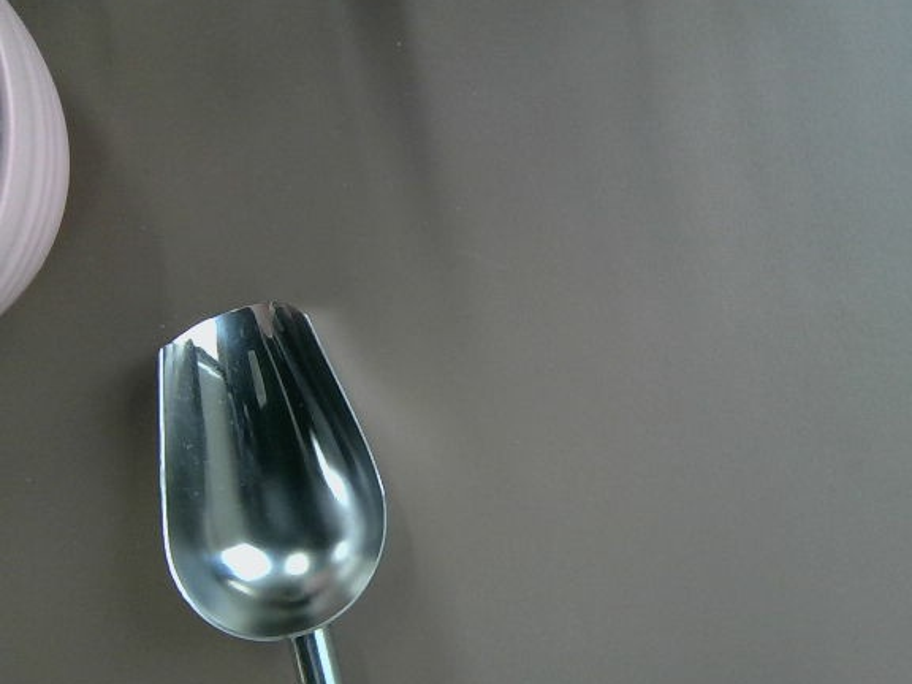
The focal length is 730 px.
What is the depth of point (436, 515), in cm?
35.5
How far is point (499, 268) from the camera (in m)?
0.348
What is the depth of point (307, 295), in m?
0.348
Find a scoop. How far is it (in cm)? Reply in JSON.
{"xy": [273, 491], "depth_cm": 32.9}
